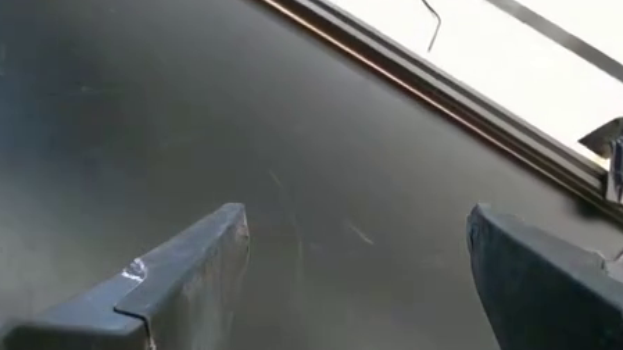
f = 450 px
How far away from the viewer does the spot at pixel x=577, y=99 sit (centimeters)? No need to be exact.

142 centimeters

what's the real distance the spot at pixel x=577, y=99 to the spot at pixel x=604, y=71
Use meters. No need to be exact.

0.18 meters

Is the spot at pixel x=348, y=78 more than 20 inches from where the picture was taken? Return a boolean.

False

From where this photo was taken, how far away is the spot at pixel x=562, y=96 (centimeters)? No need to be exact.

142 centimeters

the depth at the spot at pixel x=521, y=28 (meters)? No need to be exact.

1.51 meters

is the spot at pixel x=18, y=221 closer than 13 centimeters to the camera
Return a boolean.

False

